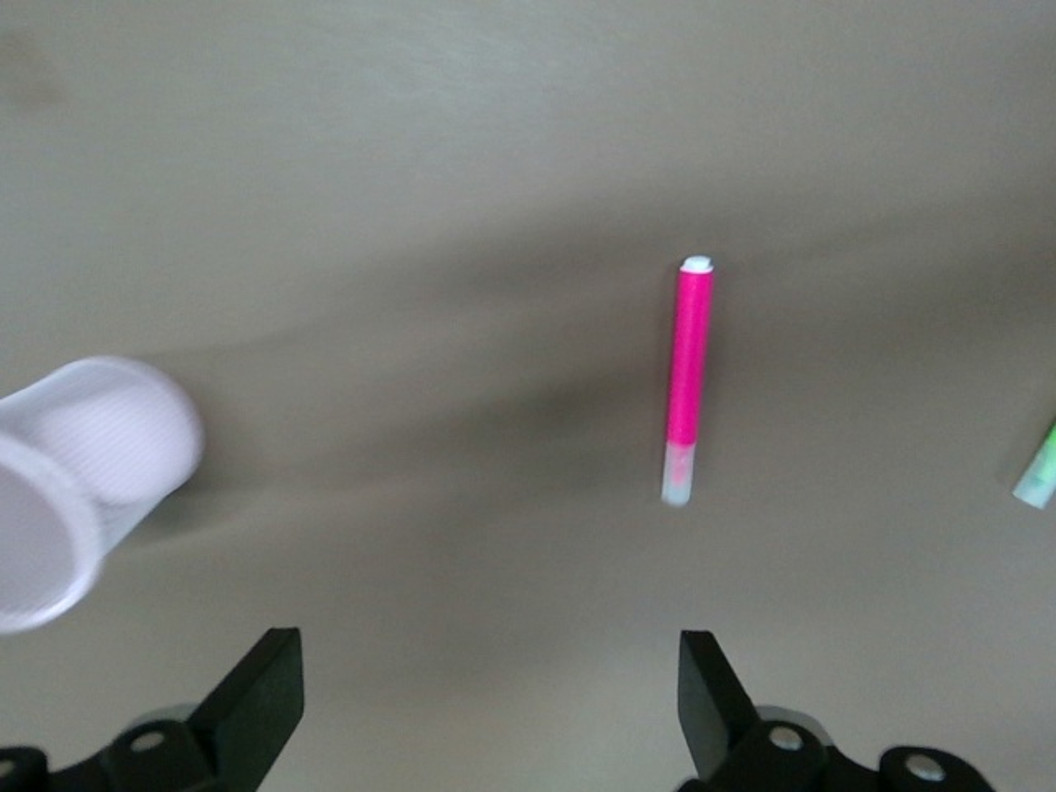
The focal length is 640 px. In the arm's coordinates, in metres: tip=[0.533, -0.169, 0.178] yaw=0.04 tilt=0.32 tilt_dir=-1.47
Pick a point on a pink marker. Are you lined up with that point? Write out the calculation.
Pink marker: at (690, 380)
Spot straight below the gripper: (504, 385)
Offset right in the image ≈ 0.094 m
Offset up in the image ≈ 0.003 m
Image right, in the arm's axes = (cos(yaw), sin(yaw)) = (cos(0.04), sin(0.04)) = (0.999, 0.040)
Image up, in the arm's axes = (-sin(yaw), cos(yaw)) = (-0.040, 0.999)
Move = offset right * image right + offset up * image up = 0.094 * (0.999, 0.040) + 0.003 * (-0.040, 0.999) = (0.094, 0.007) m
Target = tip + move = (0.533, -0.169) + (0.094, 0.007) = (0.627, -0.162) m
Length of the move = sqrt(0.094^2 + 0.007^2) = 0.094 m
Lined up (within 0.02 m)? 0.094 >= 0.02, so no
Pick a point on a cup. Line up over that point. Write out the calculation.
Cup: at (83, 487)
Spot straight below the gripper: (504, 385)
Offset right in the image ≈ -0.166 m
Offset up in the image ≈ -0.004 m
Image right, in the arm's axes = (cos(yaw), sin(yaw)) = (cos(0.04), sin(0.04)) = (0.999, 0.040)
Image up, in the arm's axes = (-sin(yaw), cos(yaw)) = (-0.040, 0.999)
Move = offset right * image right + offset up * image up = -0.166 * (0.999, 0.040) + (-0.004) * (-0.040, 0.999) = (-0.166, -0.011) m
Target = tip + move = (0.533, -0.169) + (-0.166, -0.011) = (0.367, -0.180) m
Length of the move = sqrt((-0.166)^2 + (-0.011)^2) = 0.166 m
Lined up already (within 0.02 m)? 0.166 >= 0.02, so no
